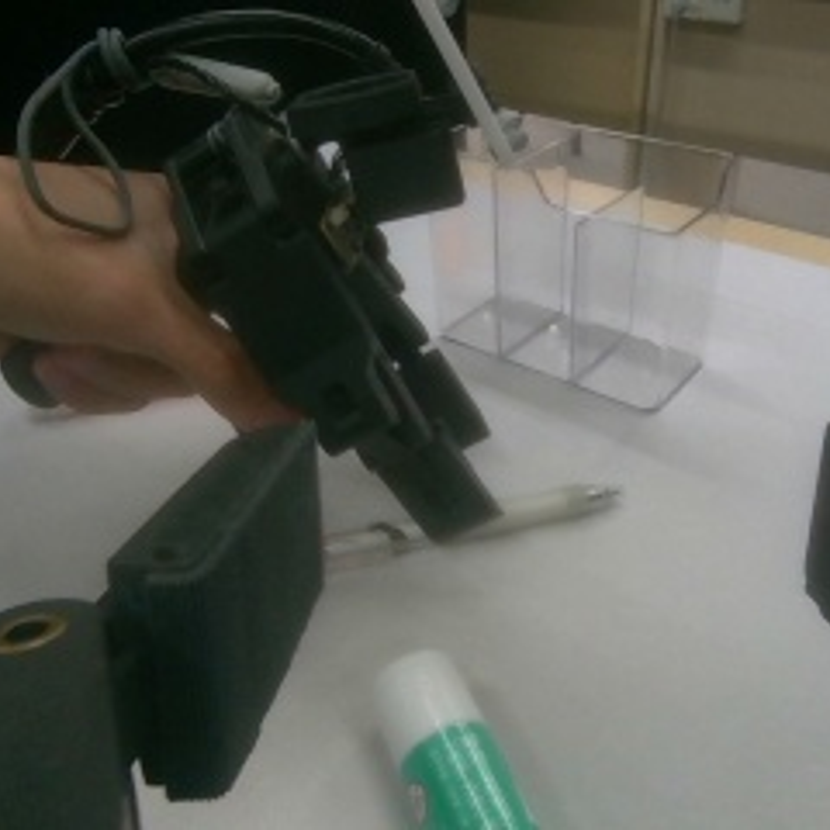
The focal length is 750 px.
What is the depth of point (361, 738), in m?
0.21
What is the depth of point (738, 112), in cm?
171.7
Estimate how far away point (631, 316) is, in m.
0.32
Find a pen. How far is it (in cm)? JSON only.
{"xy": [544, 510], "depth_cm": 28.1}
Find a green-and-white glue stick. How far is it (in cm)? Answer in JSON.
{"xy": [458, 766], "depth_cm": 18.0}
